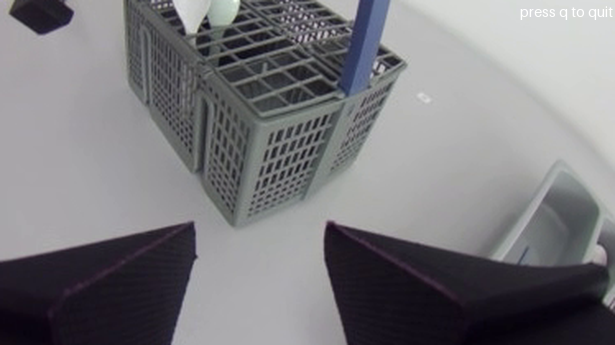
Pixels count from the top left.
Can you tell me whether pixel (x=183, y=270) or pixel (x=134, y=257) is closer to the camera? Pixel (x=134, y=257).
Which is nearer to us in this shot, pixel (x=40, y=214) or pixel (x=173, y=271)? Pixel (x=173, y=271).
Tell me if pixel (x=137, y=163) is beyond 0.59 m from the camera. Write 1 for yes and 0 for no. 0
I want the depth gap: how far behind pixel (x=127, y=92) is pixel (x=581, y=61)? 0.161 m.
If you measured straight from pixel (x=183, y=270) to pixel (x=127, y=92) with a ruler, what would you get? 0.298 m.
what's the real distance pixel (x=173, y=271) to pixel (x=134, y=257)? 0.030 m.
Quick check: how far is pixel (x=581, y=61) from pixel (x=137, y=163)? 0.693 m.
